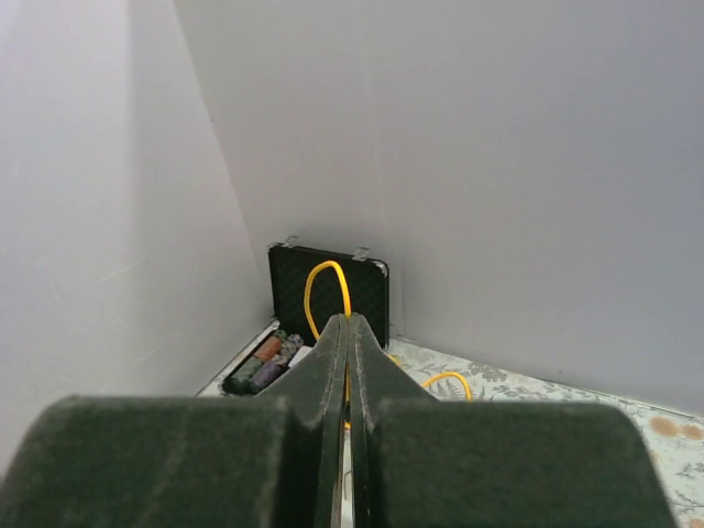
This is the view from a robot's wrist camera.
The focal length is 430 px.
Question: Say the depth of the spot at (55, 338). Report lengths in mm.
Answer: ~724 millimeters

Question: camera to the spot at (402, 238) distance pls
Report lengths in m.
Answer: ~0.86 meters

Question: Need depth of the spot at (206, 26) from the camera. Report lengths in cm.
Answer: ~82 centimeters

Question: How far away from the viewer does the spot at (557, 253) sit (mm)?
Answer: ~716 millimeters

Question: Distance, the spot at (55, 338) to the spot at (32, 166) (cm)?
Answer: ~28 centimeters

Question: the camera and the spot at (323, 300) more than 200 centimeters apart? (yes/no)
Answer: no

